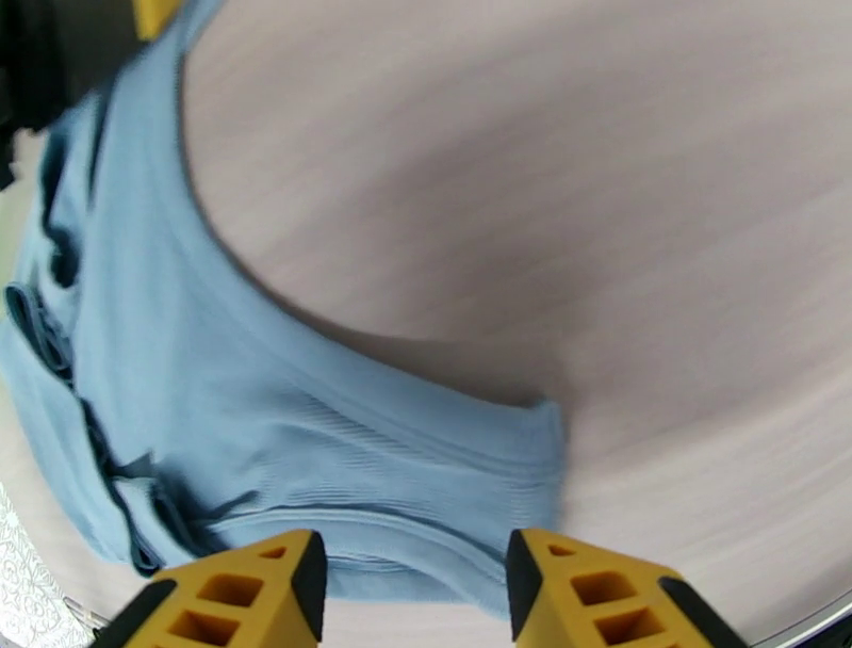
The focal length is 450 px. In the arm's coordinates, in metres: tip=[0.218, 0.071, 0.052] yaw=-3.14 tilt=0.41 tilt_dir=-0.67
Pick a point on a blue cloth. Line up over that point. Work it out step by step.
Blue cloth: pixel (193, 421)
Going straight down, the gripper lands at: (476, 467)
Gap right in the image: about -0.116 m
Gap up in the image: about -0.005 m, after correcting for the viewing angle (in raw pixels, the point is above the landing spot)
Image right, in the arm's axes = (cos(yaw), sin(yaw)) = (cos(-3.14), sin(-3.14)) = (-1.000, -0.002)
Image up, in the arm's axes = (-sin(yaw), cos(yaw)) = (0.002, -1.000)
Move = gap right * image right + gap up * image up = -0.116 * (-1.000, -0.002) + (-0.005) * (0.002, -1.000) = (0.116, 0.005) m
Goal = tip + move = (0.218, 0.071) + (0.116, 0.005) = (0.334, 0.076) m
Distance to move = sqrt(0.116^2 + 0.005^2) = 0.116 m
Lined up before the move (within 0.02 m)? 0.116 >= 0.02, so no
